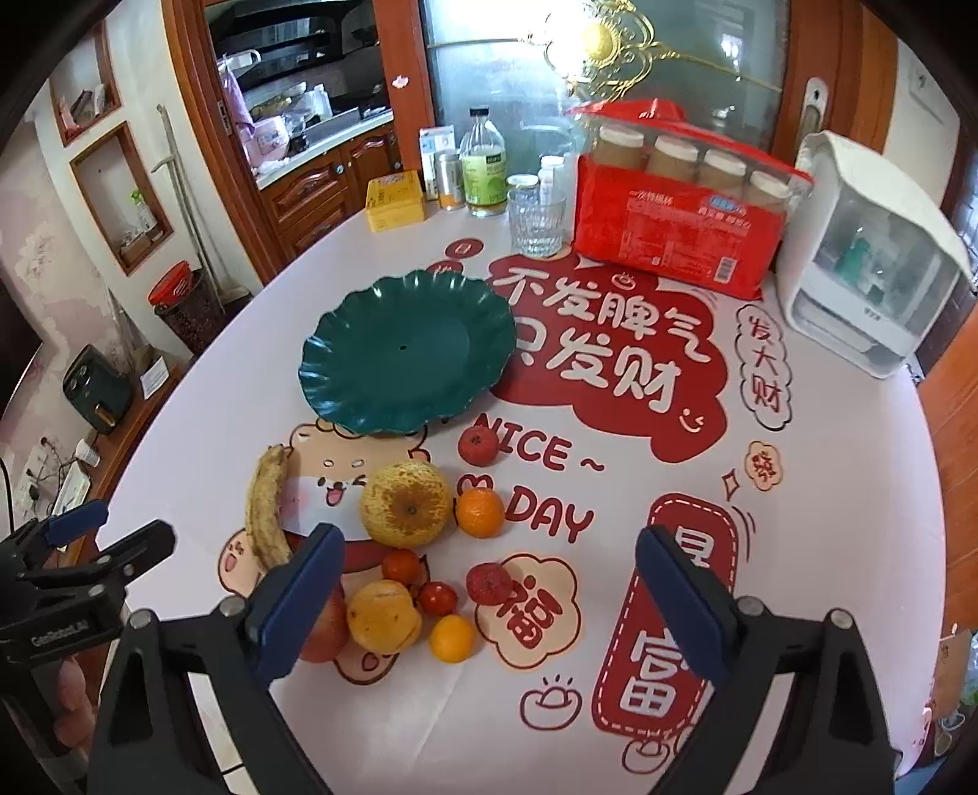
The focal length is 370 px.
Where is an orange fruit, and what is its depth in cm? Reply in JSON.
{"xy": [480, 512], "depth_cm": 26.9}
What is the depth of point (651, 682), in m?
0.215
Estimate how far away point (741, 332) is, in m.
0.402
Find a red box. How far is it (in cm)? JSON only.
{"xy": [660, 224], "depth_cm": 39.2}
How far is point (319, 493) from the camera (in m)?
0.321
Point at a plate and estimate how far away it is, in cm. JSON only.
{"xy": [409, 349], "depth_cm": 40.1}
